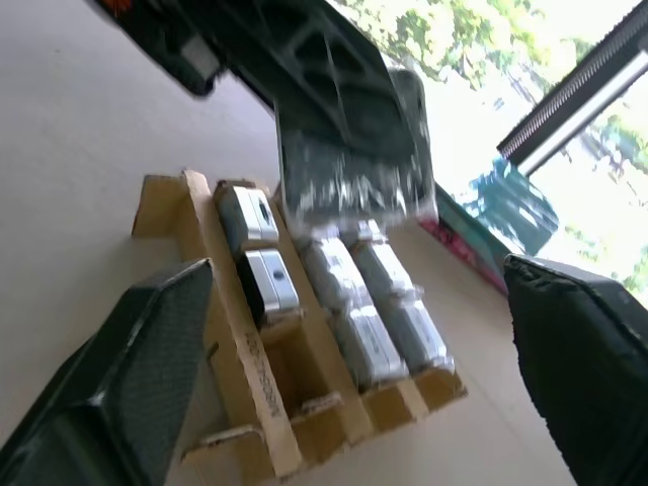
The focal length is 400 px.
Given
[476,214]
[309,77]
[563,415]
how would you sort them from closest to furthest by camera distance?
[563,415], [309,77], [476,214]

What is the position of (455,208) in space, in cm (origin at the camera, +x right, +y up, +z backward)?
(13.0, 3.3, -38.3)

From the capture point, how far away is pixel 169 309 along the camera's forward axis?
7.5 centimetres

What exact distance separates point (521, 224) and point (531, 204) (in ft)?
0.169

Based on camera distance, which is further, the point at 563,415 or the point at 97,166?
the point at 97,166

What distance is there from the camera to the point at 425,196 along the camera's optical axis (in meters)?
0.122

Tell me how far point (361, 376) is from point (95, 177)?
21.0 centimetres

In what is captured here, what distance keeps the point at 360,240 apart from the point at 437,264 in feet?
0.490

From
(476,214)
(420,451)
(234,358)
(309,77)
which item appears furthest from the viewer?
(476,214)

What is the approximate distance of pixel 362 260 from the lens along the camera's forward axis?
0.277 metres

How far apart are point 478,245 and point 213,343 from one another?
27.1 cm

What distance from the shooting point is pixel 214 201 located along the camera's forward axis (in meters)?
0.242

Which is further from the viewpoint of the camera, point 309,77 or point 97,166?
point 97,166

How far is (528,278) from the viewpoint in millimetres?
88

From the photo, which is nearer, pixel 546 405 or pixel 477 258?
pixel 546 405

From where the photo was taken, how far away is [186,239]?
0.243 meters

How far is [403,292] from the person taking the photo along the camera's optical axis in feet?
0.879

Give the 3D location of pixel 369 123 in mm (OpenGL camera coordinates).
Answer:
(14, 33, -111)

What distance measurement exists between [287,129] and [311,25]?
26 mm

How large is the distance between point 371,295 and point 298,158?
0.566 feet

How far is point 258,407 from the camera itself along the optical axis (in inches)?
7.38

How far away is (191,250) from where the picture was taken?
0.782ft

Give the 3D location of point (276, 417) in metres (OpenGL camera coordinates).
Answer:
(-0.020, -0.083, -0.188)
